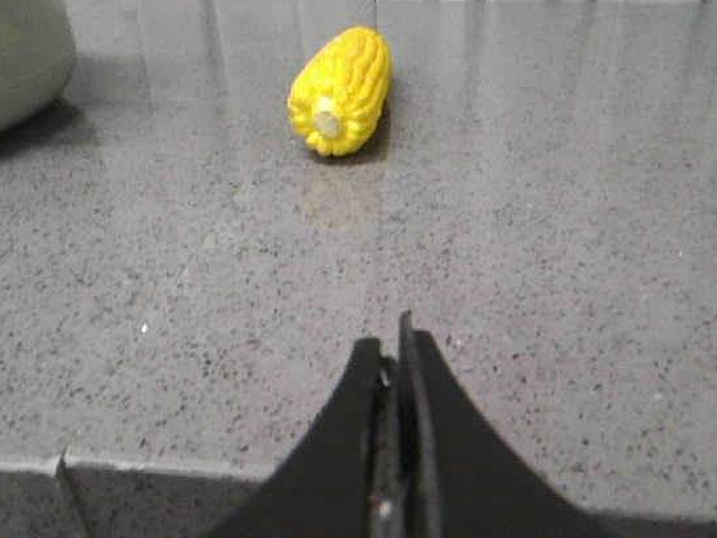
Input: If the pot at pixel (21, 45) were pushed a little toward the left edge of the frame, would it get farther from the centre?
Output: yes
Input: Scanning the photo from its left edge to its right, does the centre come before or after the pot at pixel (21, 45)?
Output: after
